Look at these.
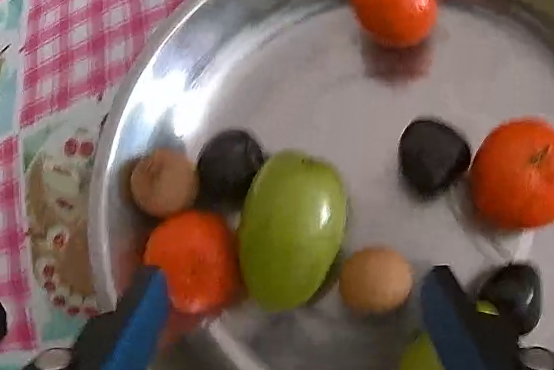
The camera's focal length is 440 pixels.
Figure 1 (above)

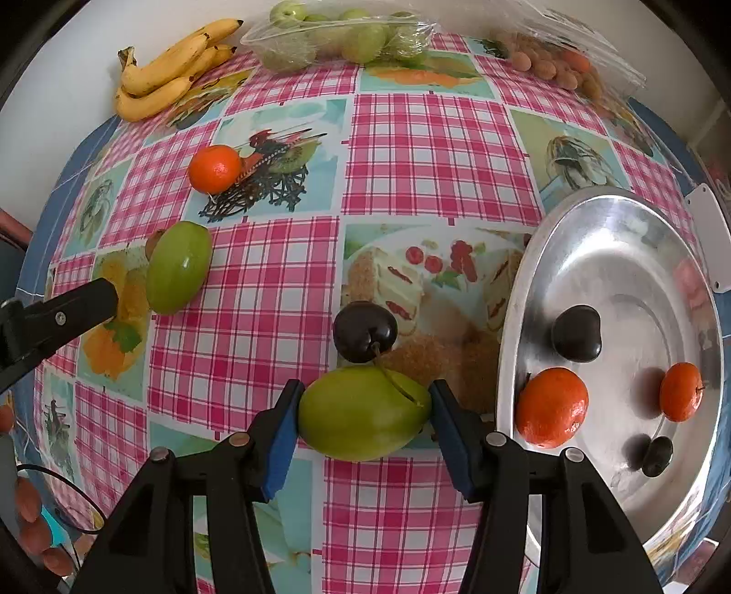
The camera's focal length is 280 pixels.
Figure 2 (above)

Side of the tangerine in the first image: right.
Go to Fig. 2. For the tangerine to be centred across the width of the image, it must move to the left.
